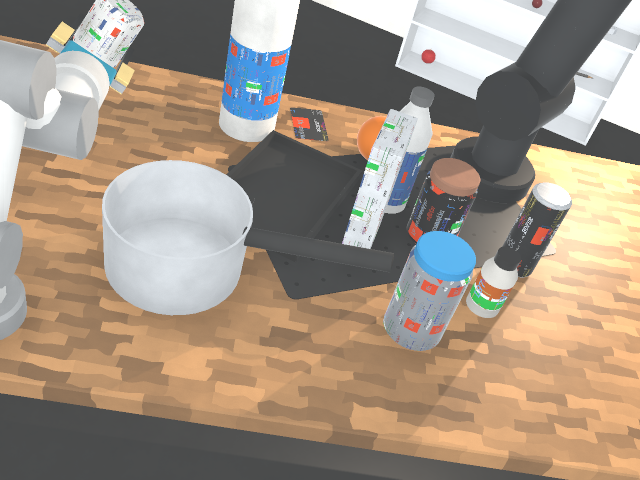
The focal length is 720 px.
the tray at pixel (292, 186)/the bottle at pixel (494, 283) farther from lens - The tray
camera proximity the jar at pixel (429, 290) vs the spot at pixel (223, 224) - The jar at pixel (429, 290)
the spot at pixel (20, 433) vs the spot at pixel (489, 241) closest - The spot at pixel (489, 241)
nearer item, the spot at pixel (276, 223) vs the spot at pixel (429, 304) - The spot at pixel (429, 304)
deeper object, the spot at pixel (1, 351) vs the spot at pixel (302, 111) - The spot at pixel (302, 111)
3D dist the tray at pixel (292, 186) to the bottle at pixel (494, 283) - 323 mm
